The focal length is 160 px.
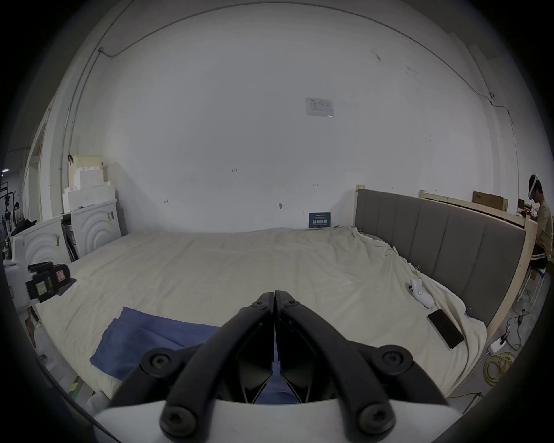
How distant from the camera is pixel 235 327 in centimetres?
6.4

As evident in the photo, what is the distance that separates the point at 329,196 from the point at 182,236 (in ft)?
3.85

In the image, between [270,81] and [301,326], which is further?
[270,81]

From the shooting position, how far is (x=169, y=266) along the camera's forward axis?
654 mm

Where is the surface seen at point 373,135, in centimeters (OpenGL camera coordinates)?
(81.8, 73.7, -111.0)

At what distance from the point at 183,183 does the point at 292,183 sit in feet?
2.88

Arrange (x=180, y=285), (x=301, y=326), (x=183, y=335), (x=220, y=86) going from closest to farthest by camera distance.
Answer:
(x=301, y=326), (x=183, y=335), (x=180, y=285), (x=220, y=86)

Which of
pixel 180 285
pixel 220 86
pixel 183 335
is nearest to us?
pixel 183 335

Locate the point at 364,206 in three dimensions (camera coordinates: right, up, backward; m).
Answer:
(0.595, 0.106, -1.009)

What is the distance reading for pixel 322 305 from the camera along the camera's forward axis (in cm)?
44.1

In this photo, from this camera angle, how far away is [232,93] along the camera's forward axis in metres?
1.01

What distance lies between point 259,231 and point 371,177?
3.342ft

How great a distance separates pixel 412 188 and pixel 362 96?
38.63 inches

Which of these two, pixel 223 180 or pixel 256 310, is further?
pixel 223 180

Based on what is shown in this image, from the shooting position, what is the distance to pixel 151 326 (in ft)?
1.03

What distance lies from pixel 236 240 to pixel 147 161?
112.8cm

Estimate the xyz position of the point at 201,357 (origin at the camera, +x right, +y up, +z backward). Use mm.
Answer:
(-28, -50, -42)

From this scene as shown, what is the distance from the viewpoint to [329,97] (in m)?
1.03

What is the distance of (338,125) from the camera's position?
1.09 meters

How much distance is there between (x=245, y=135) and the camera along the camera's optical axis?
43.61 inches

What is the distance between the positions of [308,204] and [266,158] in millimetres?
474

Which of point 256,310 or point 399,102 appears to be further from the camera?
point 399,102

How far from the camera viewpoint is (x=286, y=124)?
109.3cm
